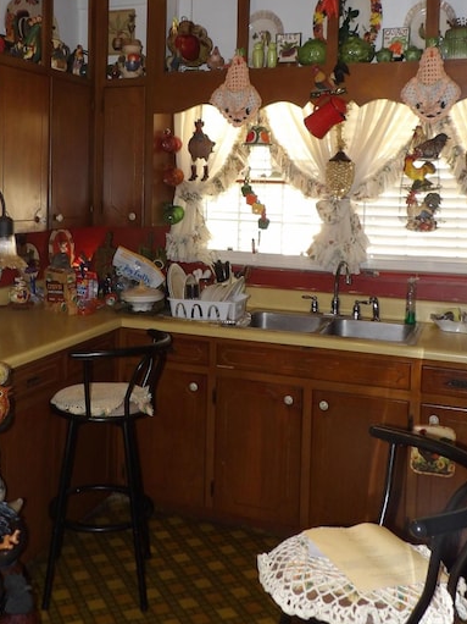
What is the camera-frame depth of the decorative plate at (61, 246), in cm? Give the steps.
Edge pixels: (60, 228), (62, 269)
True size parallel to the image plane ~ 22.0 cm
Size in pixels = sqrt((62 - 60)**2 + (269 - 228)**2) = 41 px
Focal length ~ 690 px
Distance = focal length * true size / size in pixels = 690 * 22.0 / 41 = 370.2 cm
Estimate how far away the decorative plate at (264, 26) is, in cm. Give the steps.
Edge pixels: (248, 27), (284, 27)
True size parallel to the image plane ~ 18.9 cm
Size in pixels = 284 - 248 = 36 px
Distance = focal length * true size / size in pixels = 690 * 18.9 / 36 = 362.2 cm
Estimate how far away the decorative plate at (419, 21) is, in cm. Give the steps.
Edge pixels: (408, 44), (454, 10)
True size parallel to the image plane ~ 27.9 cm
Size in pixels = sqrt((454 - 408)**2 + (44 - 10)**2) = 57 px
Distance = focal length * true size / size in pixels = 690 * 27.9 / 57 = 337.7 cm
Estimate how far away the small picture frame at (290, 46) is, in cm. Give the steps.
Edge pixels: (288, 32), (288, 64)
True size parallel to the image plane ~ 16.3 cm
Size in pixels = 64 - 32 = 32 px
Distance = focal length * true size / size in pixels = 690 * 16.3 / 32 = 351.5 cm
